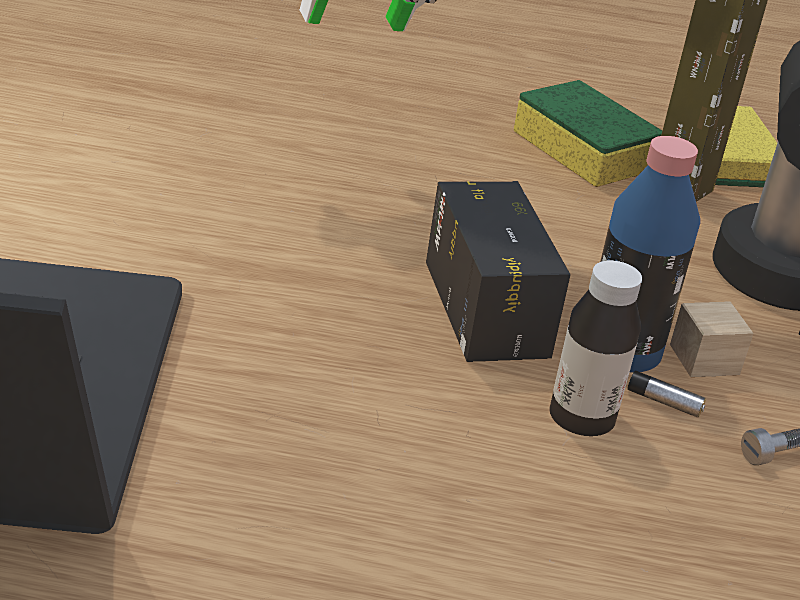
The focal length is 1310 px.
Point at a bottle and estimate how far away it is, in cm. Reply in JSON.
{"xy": [598, 351], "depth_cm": 80.2}
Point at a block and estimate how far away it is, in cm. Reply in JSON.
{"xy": [711, 339], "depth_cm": 88.8}
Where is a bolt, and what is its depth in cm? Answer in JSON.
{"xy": [767, 444], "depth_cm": 82.2}
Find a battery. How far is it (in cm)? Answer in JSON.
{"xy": [666, 394], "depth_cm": 86.7}
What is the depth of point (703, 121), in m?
1.063
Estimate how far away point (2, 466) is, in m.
0.656
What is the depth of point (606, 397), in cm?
82.3
